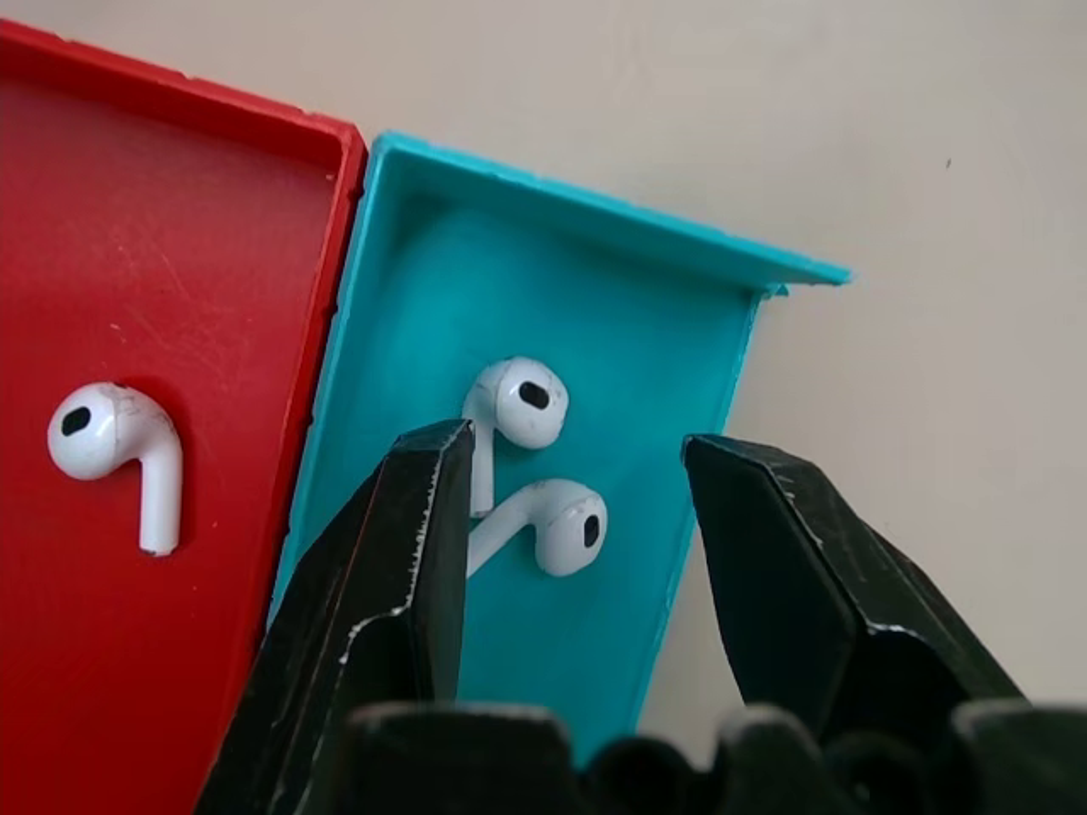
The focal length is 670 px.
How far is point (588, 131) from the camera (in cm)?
12.2
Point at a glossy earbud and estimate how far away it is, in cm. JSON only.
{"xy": [568, 513], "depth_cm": 12.0}
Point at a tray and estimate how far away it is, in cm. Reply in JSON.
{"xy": [179, 207], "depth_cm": 11.3}
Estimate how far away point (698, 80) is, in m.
0.12
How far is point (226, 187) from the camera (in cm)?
11.4
